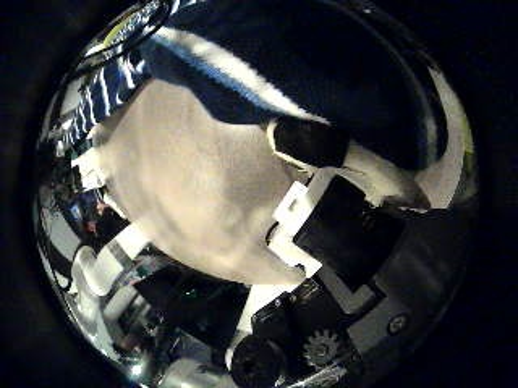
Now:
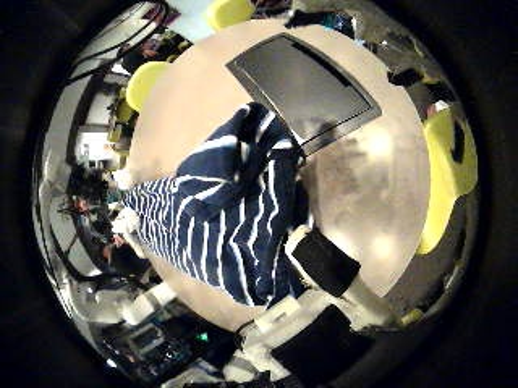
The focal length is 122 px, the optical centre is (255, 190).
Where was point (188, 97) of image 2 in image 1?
out of view
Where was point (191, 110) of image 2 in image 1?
out of view
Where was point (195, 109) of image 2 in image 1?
out of view
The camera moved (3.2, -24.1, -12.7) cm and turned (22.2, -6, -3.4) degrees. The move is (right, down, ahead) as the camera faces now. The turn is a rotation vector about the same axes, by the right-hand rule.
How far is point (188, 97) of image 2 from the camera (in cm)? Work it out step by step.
Same point in image 1: out of view, so can't triangulate
Depth by eye ≈ 19.8 cm
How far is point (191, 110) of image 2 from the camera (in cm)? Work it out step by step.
Same point in image 1: out of view, so can't triangulate
Depth by eye ≈ 19.4 cm
